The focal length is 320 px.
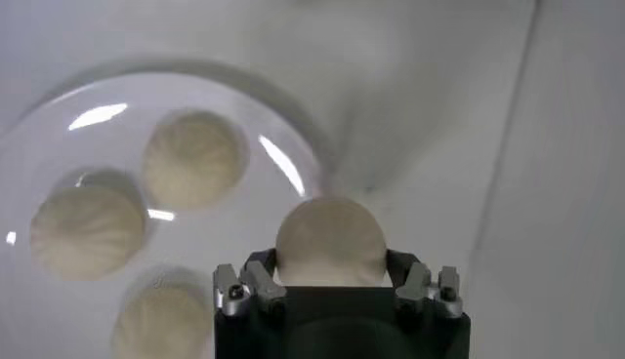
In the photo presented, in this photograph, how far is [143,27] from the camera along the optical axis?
0.33 meters

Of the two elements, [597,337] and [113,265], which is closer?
[597,337]

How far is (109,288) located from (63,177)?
123 mm

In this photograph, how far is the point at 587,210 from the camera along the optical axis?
0.28m

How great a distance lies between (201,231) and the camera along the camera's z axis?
35.2 cm

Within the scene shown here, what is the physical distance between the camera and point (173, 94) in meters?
0.33

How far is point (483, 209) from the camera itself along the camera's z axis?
381 mm

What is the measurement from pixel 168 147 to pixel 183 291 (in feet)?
0.52

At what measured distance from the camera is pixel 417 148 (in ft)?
1.26

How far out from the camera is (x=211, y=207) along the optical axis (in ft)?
1.15

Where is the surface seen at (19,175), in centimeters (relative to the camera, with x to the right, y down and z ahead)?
(-28.1, -0.5, 30.0)

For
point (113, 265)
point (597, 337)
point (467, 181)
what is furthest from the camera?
point (467, 181)

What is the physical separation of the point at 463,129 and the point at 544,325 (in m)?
0.22

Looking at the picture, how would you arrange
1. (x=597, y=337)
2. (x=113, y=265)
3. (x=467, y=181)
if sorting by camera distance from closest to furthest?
1. (x=597, y=337)
2. (x=113, y=265)
3. (x=467, y=181)

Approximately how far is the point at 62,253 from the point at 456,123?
0.45 meters

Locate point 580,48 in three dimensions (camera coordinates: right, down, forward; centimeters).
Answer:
(28.2, -14.1, 33.8)

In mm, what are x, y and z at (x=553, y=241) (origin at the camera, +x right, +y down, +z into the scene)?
(219, 56, 293)

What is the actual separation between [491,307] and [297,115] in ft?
0.95

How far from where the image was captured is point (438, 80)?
37.9 cm

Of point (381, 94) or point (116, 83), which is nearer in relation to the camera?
point (116, 83)

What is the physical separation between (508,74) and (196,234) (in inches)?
16.12

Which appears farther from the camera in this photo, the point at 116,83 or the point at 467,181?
the point at 467,181

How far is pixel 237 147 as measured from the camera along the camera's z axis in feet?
1.14
